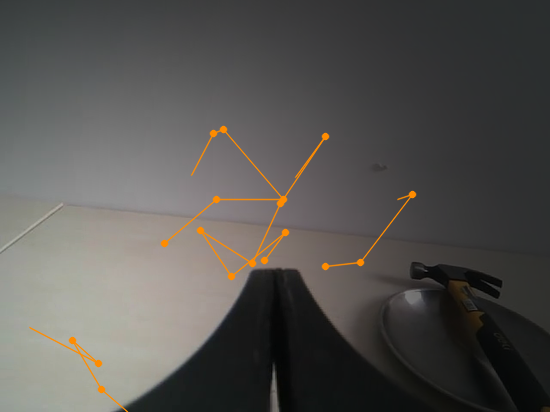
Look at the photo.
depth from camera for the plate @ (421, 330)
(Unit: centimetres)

about 48.8cm

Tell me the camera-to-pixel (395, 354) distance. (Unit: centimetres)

about 42.6cm

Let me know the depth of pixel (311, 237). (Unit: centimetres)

about 70.0cm

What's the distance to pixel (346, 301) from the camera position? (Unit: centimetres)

about 53.2cm

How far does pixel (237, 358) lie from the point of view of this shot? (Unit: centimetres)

about 7.3cm

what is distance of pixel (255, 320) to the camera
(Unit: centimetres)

about 8.7cm

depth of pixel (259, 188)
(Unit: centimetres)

about 69.5cm

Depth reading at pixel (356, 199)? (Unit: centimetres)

about 69.2cm

